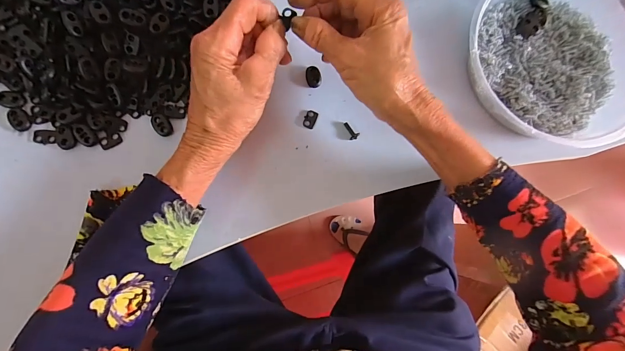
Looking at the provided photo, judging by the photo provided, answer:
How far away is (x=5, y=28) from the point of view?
264 mm

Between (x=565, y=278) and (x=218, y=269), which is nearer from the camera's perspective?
(x=565, y=278)

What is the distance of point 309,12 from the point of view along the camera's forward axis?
0.270m

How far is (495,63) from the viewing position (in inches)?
12.97

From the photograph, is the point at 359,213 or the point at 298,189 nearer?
the point at 298,189

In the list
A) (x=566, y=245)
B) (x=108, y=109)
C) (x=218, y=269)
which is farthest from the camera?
(x=218, y=269)

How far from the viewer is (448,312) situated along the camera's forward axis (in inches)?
17.31

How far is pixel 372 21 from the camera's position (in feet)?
0.776

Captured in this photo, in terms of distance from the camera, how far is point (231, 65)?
23.6 cm

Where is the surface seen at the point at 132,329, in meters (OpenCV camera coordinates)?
(-0.134, 0.115, 0.237)

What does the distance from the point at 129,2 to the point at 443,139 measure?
28.7 centimetres

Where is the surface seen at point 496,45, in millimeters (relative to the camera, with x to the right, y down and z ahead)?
(192, -136, 333)

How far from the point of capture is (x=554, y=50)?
34.1cm

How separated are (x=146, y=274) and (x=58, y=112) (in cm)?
16.4

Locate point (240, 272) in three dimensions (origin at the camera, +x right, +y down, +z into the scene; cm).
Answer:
(-10.9, 14.6, 48.3)

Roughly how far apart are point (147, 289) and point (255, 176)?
0.127 metres

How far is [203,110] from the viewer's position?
0.237 m

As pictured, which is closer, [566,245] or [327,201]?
[566,245]

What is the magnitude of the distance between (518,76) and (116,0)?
1.273ft

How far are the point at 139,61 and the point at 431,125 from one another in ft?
0.841

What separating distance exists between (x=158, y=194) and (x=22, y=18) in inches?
7.44

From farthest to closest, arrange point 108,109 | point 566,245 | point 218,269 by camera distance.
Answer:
point 218,269
point 108,109
point 566,245

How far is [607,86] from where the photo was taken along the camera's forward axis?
330mm
